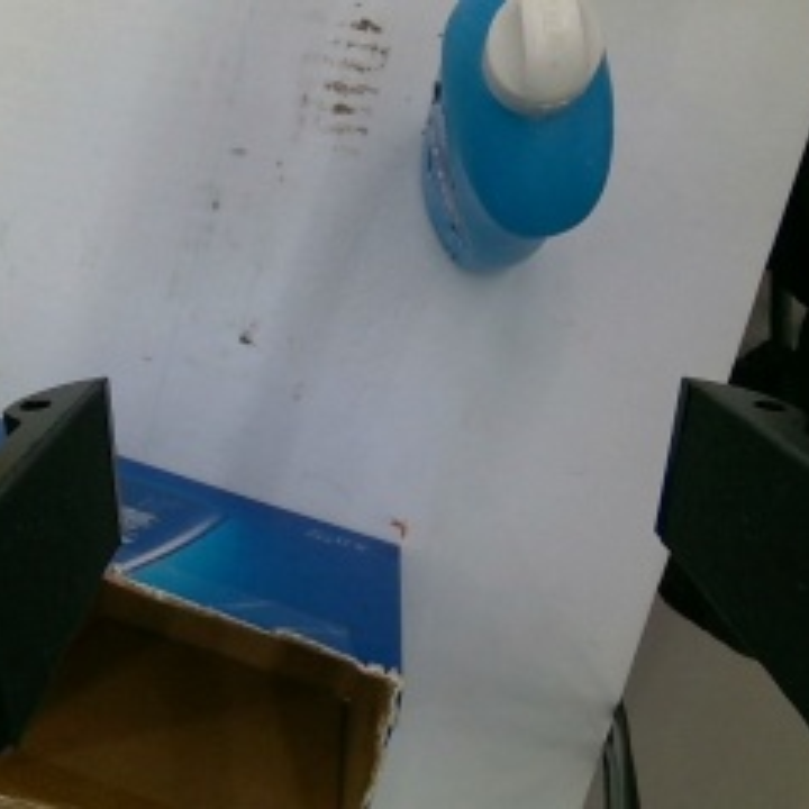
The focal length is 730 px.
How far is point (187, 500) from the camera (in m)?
0.372
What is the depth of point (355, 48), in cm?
39.1
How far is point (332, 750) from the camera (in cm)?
35.5
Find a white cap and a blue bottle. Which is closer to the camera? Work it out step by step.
White cap: at (544, 42), depth ≈ 19.8 cm
Blue bottle: at (517, 143), depth ≈ 22.9 cm
Comparison: 19.8 < 22.9
Closer: white cap
